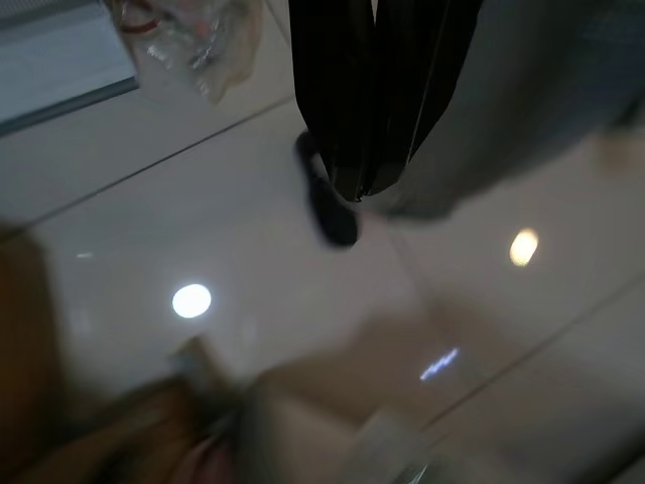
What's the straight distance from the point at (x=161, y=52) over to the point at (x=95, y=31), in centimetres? Approx. 8.7 cm
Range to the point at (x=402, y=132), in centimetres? Approx. 7.5 cm
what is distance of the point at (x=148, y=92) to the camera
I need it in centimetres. Approx. 58.7 cm
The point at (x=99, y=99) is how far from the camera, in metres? Approx. 0.577 m
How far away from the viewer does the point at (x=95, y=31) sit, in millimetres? Approx. 546 mm
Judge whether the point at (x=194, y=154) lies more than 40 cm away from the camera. Yes
